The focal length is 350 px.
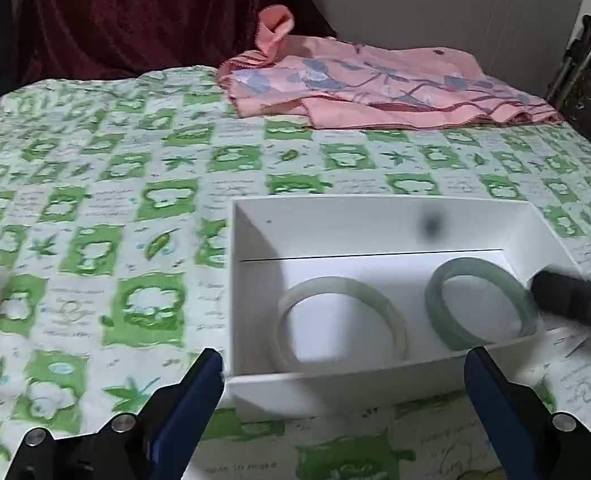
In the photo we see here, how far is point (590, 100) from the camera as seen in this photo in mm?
505

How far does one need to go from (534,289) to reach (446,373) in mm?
49

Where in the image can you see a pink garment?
(373, 86)

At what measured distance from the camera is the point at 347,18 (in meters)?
0.614

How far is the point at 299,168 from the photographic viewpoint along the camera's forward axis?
0.272 meters

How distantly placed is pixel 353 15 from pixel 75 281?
69.9 centimetres

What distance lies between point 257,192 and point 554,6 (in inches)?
35.69

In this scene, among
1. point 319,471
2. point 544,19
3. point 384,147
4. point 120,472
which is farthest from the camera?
point 544,19

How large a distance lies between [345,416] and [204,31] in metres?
0.503

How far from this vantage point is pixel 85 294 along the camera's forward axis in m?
0.173

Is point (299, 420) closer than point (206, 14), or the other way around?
point (299, 420)

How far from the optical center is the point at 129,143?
29.8 cm

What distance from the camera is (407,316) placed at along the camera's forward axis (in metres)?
0.174

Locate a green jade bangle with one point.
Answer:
[482, 302]

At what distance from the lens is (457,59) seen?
1.972ft

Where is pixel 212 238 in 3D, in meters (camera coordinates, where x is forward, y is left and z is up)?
(0.210, 0.051, 0.001)

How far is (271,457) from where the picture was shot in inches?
4.76

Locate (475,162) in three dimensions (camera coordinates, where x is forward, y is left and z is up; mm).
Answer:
(306, -176, 80)

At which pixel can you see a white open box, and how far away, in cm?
(288, 238), 18.8 cm

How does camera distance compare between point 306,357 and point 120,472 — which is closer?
point 120,472

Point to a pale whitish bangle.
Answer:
[342,322]
